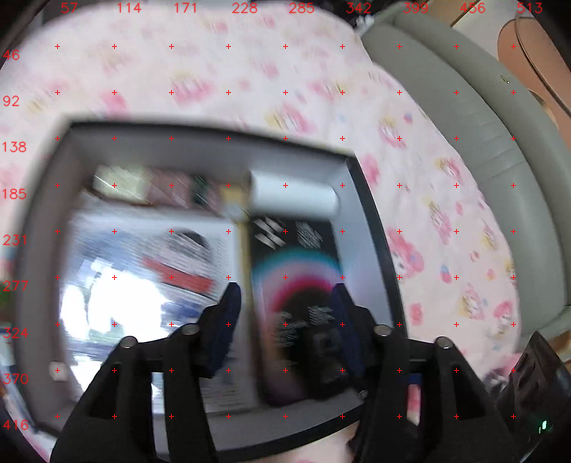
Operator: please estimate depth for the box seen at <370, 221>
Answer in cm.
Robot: Approximately 22.5 cm
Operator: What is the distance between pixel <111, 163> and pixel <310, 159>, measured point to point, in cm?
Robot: Approximately 20.7 cm
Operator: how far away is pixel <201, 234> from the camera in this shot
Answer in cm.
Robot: Approximately 18.2 cm
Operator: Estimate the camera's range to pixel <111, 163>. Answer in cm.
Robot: Approximately 15.8 cm
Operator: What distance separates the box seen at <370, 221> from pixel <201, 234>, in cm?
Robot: Approximately 17.2 cm
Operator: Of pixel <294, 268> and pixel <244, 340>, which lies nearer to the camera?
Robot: Pixel <244, 340>
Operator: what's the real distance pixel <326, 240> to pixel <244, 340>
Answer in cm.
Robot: Approximately 13.4 cm
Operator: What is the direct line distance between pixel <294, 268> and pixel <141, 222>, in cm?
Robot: Approximately 14.9 cm
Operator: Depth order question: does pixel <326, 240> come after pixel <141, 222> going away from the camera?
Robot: Yes
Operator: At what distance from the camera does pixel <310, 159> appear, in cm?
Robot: Approximately 21.9 cm
